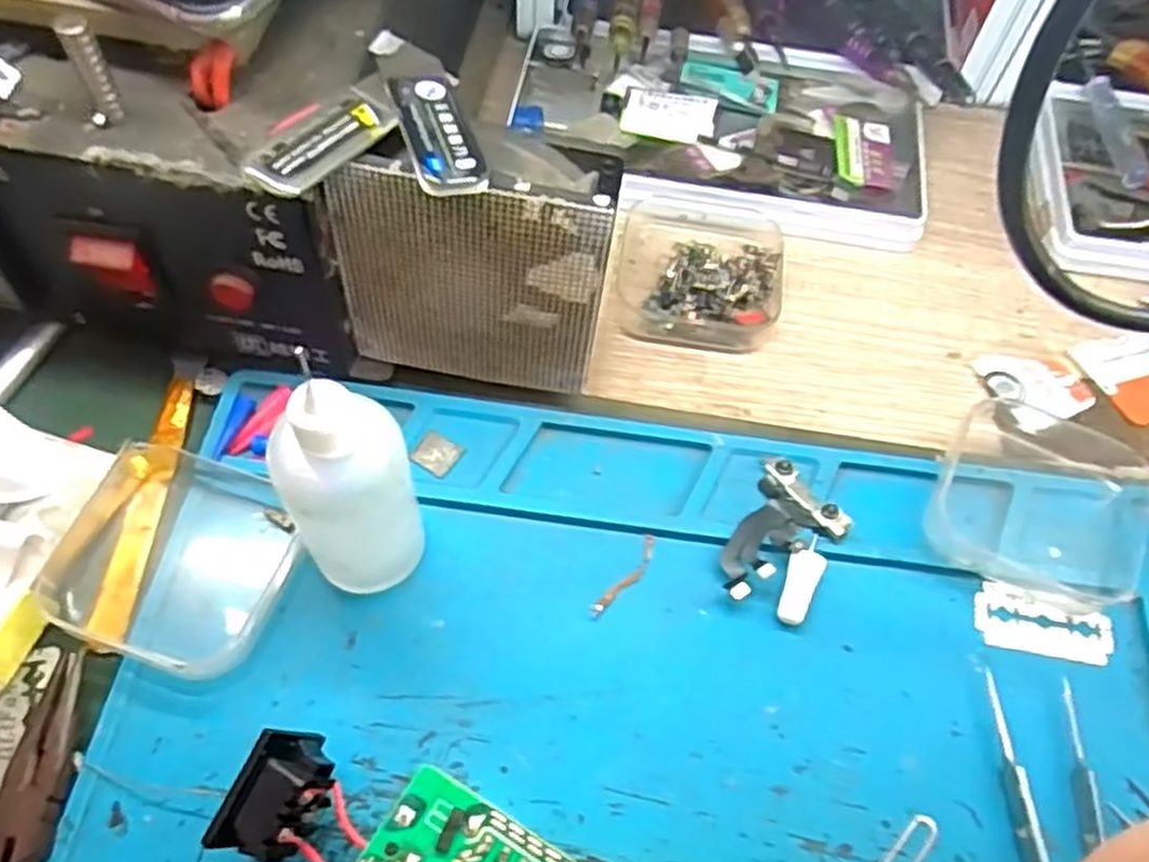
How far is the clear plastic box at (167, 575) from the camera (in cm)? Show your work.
Edges: (221, 461), (125, 655)
Physical size ≈ 6.6 cm
Size in pixels = √((221 - 125)² + (655 - 461)²) = 216 px
Focal length ≈ 820 px
Depth = focal length × physical size / size in pixels = 820 × 6.6 / 216 = 25.1 cm
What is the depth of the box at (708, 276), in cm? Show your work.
Edges: (615, 276), (783, 276)
Physical size ≈ 6.4 cm
Size in pixels = 783 - 615 = 168 px
Depth = focal length × physical size / size in pixels = 820 × 6.4 / 168 = 31.2 cm
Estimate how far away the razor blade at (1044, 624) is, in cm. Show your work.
Edges: (973, 611), (1114, 639)
Physical size ≈ 4.6 cm
Size in pixels = √((1114 - 973)² + (639 - 611)²) = 144 px
Depth = focal length × physical size / size in pixels = 820 × 4.6 / 144 = 26.2 cm
